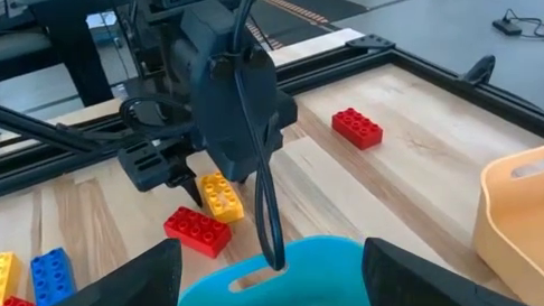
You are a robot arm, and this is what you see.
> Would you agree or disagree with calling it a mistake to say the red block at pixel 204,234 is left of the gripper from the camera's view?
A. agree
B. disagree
B. disagree
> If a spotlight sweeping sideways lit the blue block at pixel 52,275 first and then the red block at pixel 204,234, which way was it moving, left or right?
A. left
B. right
B. right
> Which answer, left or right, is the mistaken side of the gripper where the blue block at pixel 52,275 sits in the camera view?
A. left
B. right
B. right
